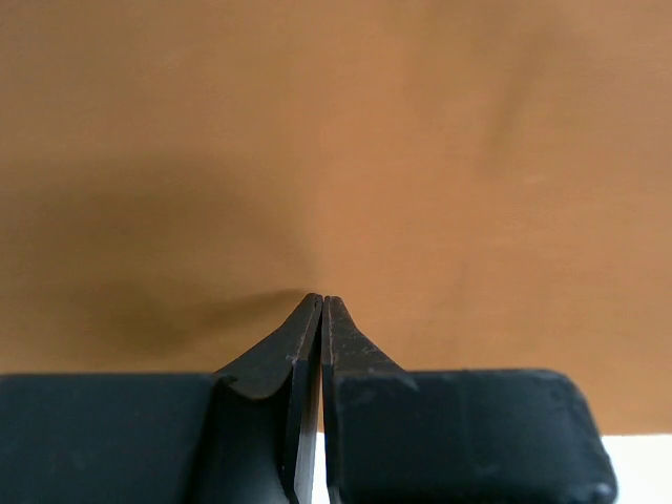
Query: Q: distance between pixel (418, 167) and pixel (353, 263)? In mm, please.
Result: around 47 millimetres
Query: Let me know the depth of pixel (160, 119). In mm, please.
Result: around 141 millimetres
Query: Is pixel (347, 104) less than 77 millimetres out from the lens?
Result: no
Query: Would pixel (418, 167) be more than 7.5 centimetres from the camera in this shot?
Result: yes
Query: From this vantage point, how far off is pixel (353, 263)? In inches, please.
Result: around 6.7 inches
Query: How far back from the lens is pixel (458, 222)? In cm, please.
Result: around 17.3 centimetres
